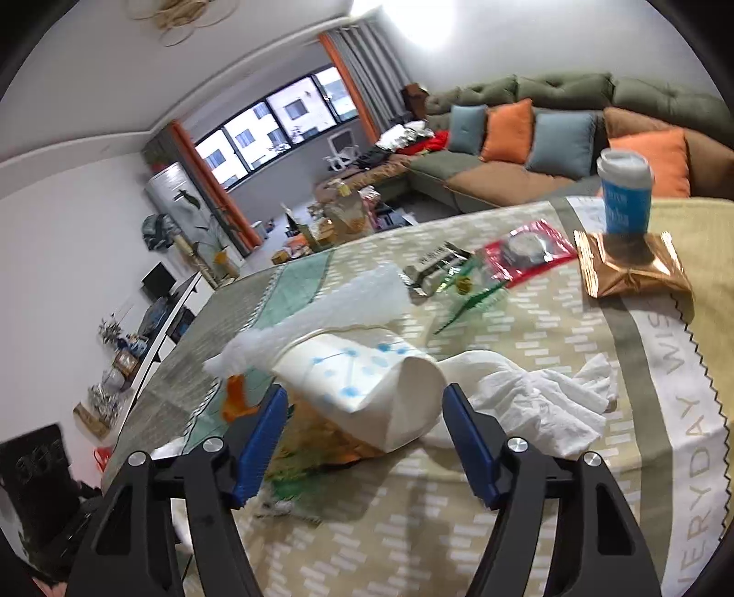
Seen from the camera, which is farther off, the paper cup at (367, 372) or the surface at (528, 103)? Answer in a sentence. -> Of the pair the paper cup at (367, 372) and the surface at (528, 103), the one farther out is the surface at (528, 103).
Seen from the camera, which is farther off, the surface at (236, 297) or the surface at (513, 311)? Answer in a sentence. -> Of the pair the surface at (236, 297) and the surface at (513, 311), the one farther out is the surface at (236, 297).
Seen from the camera, which is farther off, the surface at (497, 449) or the surface at (413, 473)? Answer in a sentence. -> Of the pair the surface at (497, 449) and the surface at (413, 473), the one farther out is the surface at (413, 473).
Seen from the camera, which is farther off, the surface at (387, 115) or the surface at (330, 245)? Answer in a sentence. -> Of the pair the surface at (387, 115) and the surface at (330, 245), the one farther out is the surface at (387, 115).
Compute the norm of the vector from the surface at (413, 473) to the paper cup at (367, 372). Answer in a sentence. -> Between the surface at (413, 473) and the paper cup at (367, 372), the distance is 6.0 centimetres.
What's the as-the-crow-flies distance from the surface at (236, 297) to the surface at (528, 103)? Answer in a sentence. -> A string stretched from the surface at (236, 297) to the surface at (528, 103) would measure 166.0 centimetres.
